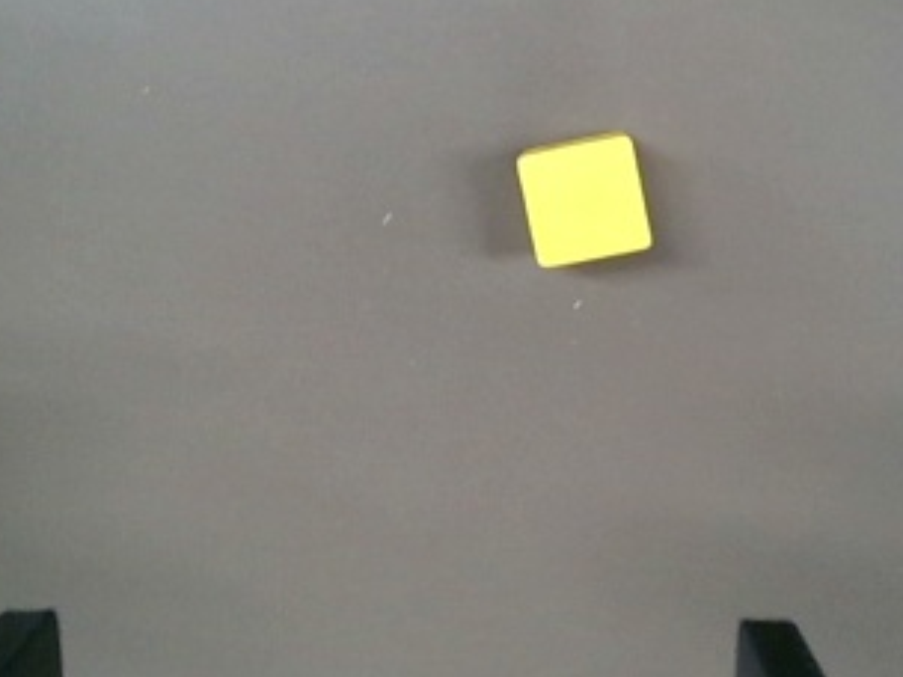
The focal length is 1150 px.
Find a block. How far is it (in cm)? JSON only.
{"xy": [586, 212], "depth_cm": 49.3}
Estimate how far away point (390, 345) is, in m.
0.558
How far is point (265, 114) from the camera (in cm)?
54.9
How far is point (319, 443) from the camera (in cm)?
56.8
